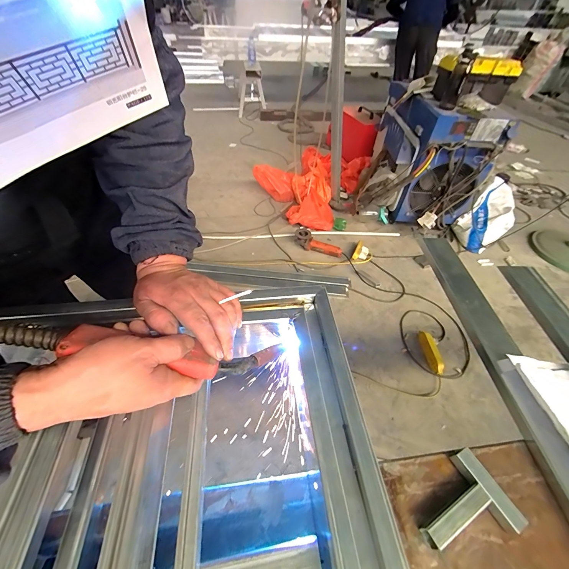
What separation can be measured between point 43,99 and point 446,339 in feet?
4.75

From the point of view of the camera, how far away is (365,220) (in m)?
1.78

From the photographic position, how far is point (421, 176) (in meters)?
1.50

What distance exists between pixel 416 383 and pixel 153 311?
109.4cm

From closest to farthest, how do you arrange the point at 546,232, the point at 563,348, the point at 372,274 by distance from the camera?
1. the point at 563,348
2. the point at 372,274
3. the point at 546,232

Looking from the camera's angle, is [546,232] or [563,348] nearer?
[563,348]

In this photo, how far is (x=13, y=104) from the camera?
145 millimetres

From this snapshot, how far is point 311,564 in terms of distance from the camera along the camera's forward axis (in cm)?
25.6

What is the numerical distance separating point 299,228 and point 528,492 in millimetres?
1515

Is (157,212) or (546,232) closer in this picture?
(157,212)

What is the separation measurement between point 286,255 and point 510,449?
1.29 m

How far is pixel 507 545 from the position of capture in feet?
0.98

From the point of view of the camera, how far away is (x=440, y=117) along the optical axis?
130.1cm

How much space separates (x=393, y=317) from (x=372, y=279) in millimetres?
256

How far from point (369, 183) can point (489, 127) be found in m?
0.67

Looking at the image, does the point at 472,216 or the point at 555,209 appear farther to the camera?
the point at 555,209

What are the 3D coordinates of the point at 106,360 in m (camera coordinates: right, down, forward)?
(-0.153, 0.065, 0.231)

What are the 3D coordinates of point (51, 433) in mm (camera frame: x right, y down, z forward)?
(-260, 166, 302)

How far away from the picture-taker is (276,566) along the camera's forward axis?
10.00 inches

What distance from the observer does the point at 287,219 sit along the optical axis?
177.8 centimetres

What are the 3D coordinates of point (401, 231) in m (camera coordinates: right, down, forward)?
(0.759, -0.341, 1.750)

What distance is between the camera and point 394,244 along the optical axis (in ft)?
5.48

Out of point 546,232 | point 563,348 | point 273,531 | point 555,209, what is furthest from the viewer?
point 555,209
